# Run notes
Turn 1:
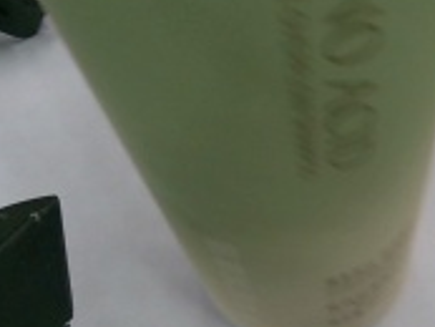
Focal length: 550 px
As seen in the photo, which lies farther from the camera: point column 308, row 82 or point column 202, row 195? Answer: point column 202, row 195
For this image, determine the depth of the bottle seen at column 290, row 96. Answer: around 81 millimetres
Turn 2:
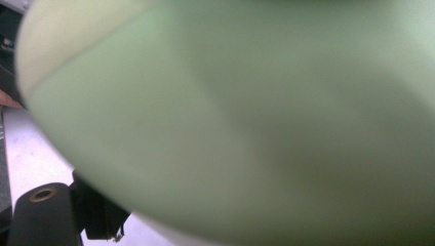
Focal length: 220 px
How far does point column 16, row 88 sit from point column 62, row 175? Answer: around 96 millimetres
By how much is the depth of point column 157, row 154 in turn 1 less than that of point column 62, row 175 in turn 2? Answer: 119 millimetres
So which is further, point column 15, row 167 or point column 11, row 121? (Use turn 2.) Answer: point column 11, row 121
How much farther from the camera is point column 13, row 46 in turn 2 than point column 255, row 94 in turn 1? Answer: 138 millimetres
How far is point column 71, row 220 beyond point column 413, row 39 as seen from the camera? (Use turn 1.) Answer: around 157 millimetres
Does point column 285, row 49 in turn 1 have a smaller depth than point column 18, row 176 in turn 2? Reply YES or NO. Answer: YES
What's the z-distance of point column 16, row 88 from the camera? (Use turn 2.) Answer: around 216 millimetres
